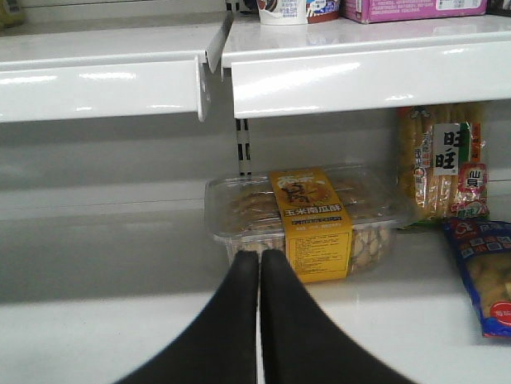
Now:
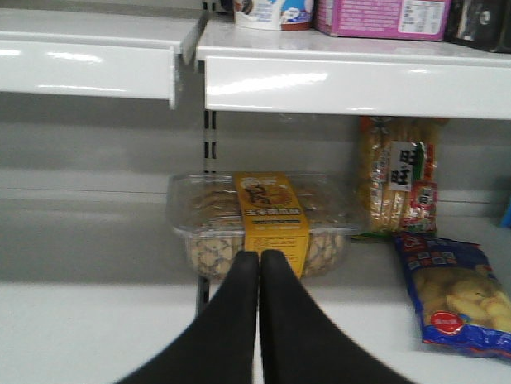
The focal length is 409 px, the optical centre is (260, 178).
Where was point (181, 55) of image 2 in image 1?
[206, 64]
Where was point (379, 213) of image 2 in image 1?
[425, 200]
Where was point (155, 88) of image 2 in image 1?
[182, 101]
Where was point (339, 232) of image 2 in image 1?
[384, 226]
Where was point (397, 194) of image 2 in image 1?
[443, 179]
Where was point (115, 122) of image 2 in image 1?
[148, 132]
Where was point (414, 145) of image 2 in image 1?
[459, 125]
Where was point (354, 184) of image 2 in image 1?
[395, 173]
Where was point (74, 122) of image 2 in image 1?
[110, 137]
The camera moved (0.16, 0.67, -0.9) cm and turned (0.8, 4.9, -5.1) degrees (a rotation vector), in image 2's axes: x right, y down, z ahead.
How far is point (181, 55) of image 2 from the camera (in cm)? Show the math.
Same point in image 1: (206, 64)
Lens distortion: small
Without the rotation = (206, 64) rotated by (-0.8, -4.9, 5.1) degrees = (181, 63)
Parallax in y = 63 - 55 = 8 px, too small to triangulate
Depth ~ 24.5 cm
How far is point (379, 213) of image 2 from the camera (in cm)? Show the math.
Same point in image 1: (425, 200)
Lens distortion: small
Without the rotation = (425, 200) rotated by (-0.8, -4.9, 5.1) degrees = (383, 218)
Parallax in y = 218 - 213 = 5 px, too small to triangulate
Depth ~ 58.8 cm
